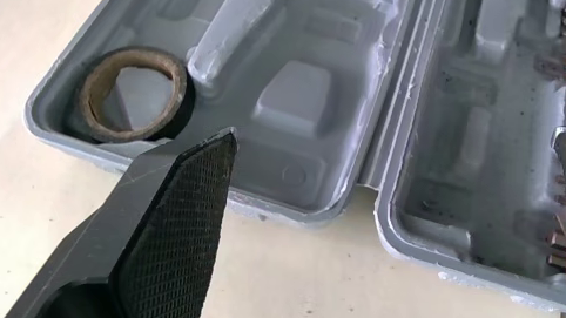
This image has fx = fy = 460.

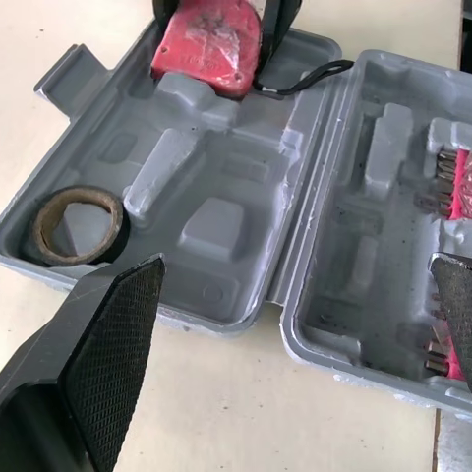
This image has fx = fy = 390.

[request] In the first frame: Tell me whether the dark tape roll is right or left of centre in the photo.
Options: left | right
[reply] left
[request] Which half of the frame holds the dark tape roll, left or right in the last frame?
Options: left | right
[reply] left
